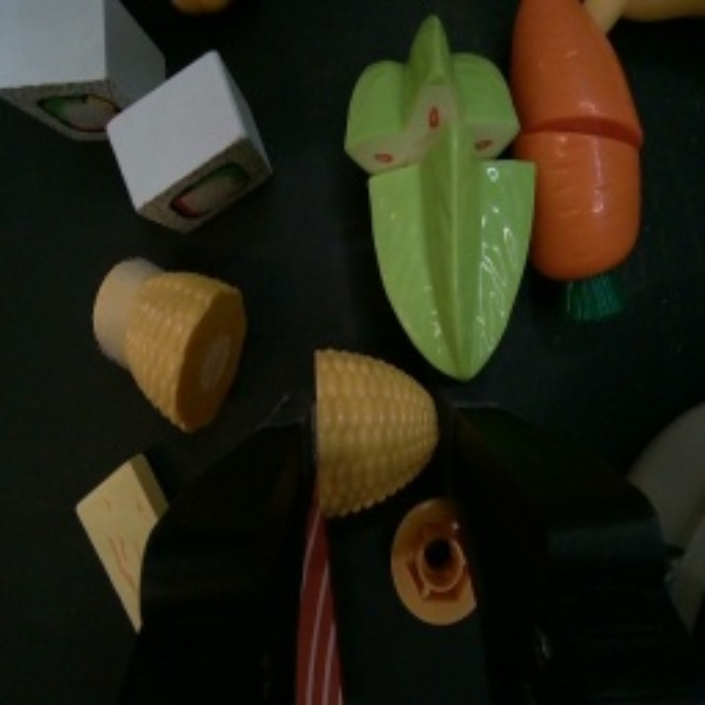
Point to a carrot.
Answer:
(579,139)

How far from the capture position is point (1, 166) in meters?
0.163
